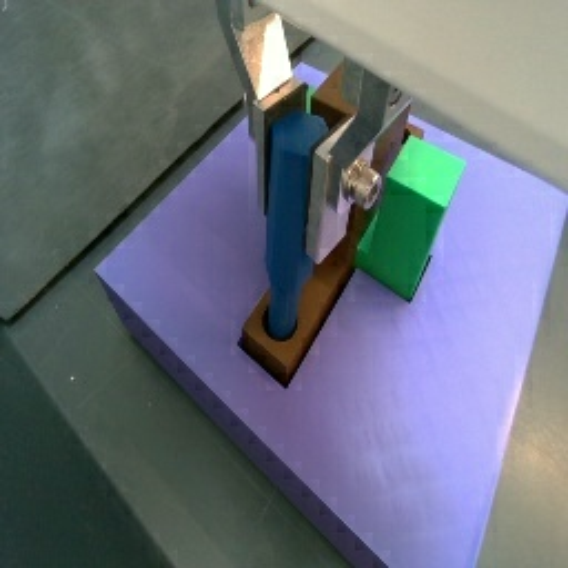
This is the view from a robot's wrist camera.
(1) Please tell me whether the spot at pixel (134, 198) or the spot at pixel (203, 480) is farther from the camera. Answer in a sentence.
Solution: The spot at pixel (134, 198) is the farther one.
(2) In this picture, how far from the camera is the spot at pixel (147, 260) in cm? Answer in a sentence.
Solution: It's 21.9 centimetres away.
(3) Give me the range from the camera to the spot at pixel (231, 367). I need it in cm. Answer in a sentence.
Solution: The camera is 18.5 centimetres from the spot at pixel (231, 367).
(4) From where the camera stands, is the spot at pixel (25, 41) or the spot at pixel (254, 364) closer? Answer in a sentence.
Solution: The spot at pixel (254, 364) is nearer.
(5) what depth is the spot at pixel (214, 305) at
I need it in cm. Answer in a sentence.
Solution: I'd estimate 20.3 centimetres.
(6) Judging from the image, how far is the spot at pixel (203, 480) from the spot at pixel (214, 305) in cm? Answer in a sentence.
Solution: It's about 8.1 centimetres.
